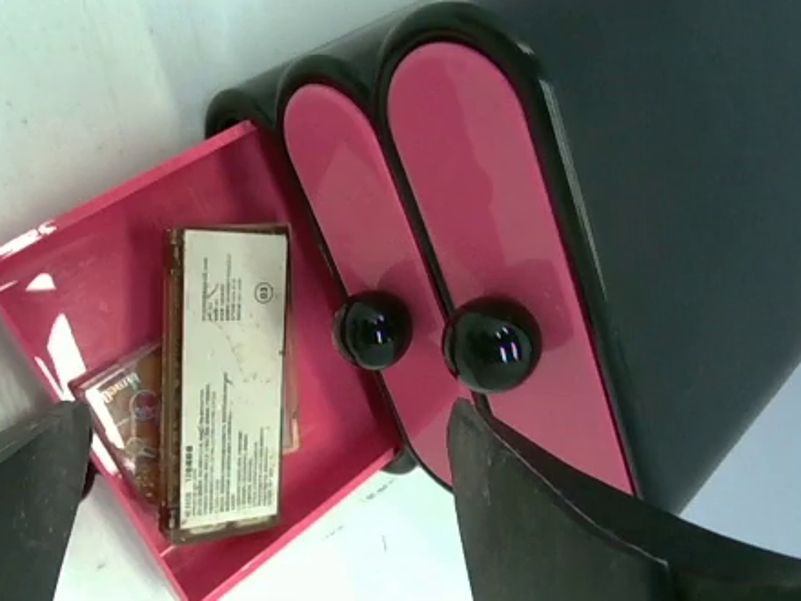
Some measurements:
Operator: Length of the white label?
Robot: About 12.1 centimetres.
